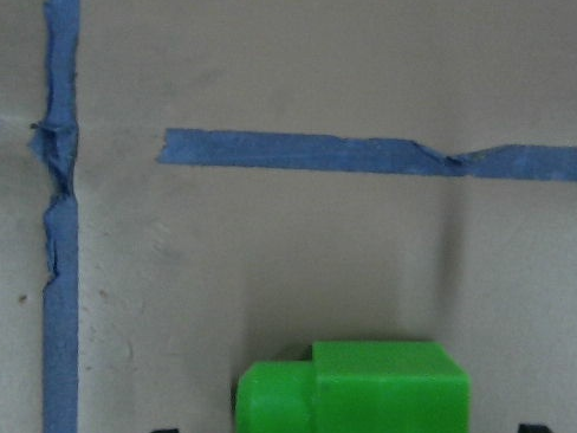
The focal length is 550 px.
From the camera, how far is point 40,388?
0.537 ft

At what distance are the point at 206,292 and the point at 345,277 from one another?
41mm

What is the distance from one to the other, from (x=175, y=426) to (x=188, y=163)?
7.9 cm

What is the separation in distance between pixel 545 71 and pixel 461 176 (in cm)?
3.8

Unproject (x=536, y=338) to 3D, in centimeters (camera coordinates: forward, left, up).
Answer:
(16.3, -7.5, -3.7)

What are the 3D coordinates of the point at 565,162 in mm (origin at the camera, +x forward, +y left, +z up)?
(160, -81, 16)

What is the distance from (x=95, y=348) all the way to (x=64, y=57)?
0.275ft

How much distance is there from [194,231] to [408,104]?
72 millimetres

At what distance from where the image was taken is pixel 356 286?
0.162m

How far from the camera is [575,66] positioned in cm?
15.8

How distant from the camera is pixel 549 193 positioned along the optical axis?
0.526 feet

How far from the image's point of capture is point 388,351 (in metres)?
0.149

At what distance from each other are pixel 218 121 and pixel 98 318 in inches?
2.66

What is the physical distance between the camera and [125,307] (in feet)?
0.532

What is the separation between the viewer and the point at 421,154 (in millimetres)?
160

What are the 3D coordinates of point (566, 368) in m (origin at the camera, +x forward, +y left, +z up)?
(0.163, -0.085, -0.046)

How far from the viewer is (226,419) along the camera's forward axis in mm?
164

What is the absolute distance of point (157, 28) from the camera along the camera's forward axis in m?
0.158
